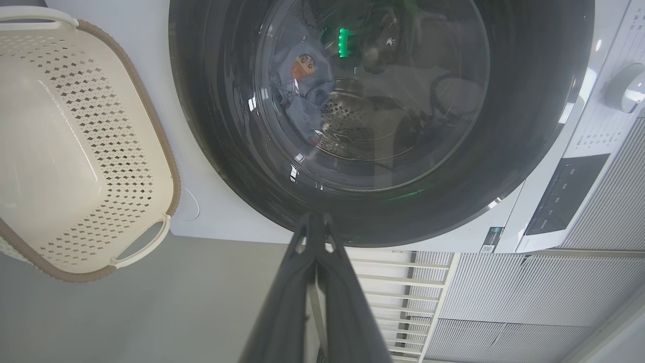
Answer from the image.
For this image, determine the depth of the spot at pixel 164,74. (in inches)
12.8in
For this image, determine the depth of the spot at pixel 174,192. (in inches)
15.7in
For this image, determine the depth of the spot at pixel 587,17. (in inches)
7.8in
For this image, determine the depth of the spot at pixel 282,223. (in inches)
14.8in
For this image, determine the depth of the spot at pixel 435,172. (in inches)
13.2in
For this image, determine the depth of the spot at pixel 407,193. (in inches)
14.0in
